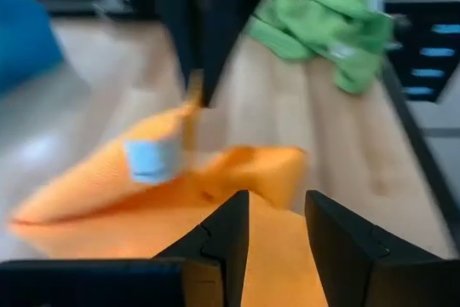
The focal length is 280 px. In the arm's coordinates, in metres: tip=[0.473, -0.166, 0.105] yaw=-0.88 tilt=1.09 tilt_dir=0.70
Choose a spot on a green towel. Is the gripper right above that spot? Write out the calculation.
Green towel: pixel (333, 29)
Where the gripper would land: (276, 285)
Offset right in the picture ≈ 0.087 m
Offset up in the picture ≈ 0.299 m
Picture right, in the arm's axes = (cos(yaw), sin(yaw)) = (cos(-0.88), sin(-0.88)) = (0.637, -0.771)
Picture up, in the arm's axes = (-sin(yaw), cos(yaw)) = (0.771, 0.637)
Move = offset right · picture right + offset up · picture up = 0.087 · (0.637, -0.771) + 0.299 · (0.771, 0.637) = (0.286, 0.123) m
Goal = tip + move = (0.473, -0.166) + (0.286, 0.123) = (0.759, -0.043) m
Length of the move = √(0.286² + 0.123²) = 0.311 m
Lined up (within 0.02 m)? 0.311 ≥ 0.02, so no
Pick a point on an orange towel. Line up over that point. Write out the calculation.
Orange towel: pixel (68, 224)
Where the gripper would land: (276, 285)
Offset right in the picture ≈ -0.157 m
Offset up in the picture ≈ 0.043 m
Picture right, in the arm's axes = (cos(yaw), sin(yaw)) = (cos(-0.88), sin(-0.88)) = (0.637, -0.771)
Picture up, in the arm's axes = (-sin(yaw), cos(yaw)) = (0.771, 0.637)
Move = offset right · picture right + offset up · picture up = -0.157 · (0.637, -0.771) + 0.043 · (0.771, 0.637) = (-0.067, 0.148) m
Goal = tip + move = (0.473, -0.166) + (-0.067, 0.148) = (0.406, -0.018) m
Length of the move = √((-0.067)² + 0.148²) = 0.162 m
Lined up already (within 0.02 m)? 0.162 ≥ 0.02, so no
